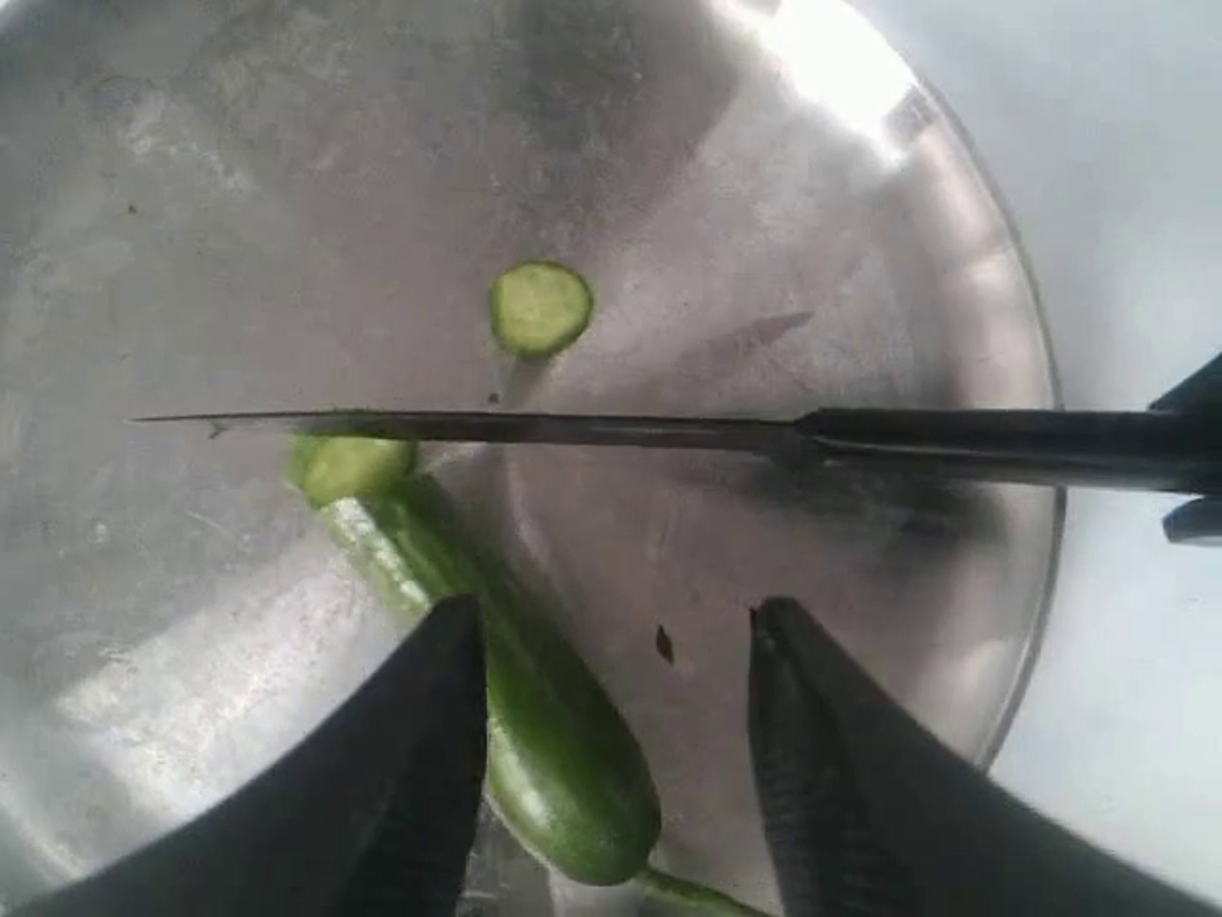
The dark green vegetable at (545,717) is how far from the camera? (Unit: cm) Around 17.3 cm.
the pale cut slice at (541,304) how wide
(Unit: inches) 0.9 in
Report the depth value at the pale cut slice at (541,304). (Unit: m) Depth: 0.210 m.
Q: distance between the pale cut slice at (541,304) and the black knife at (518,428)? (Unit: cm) That's roughly 2.8 cm.
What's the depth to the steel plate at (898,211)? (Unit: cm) Somewhere near 22.9 cm.
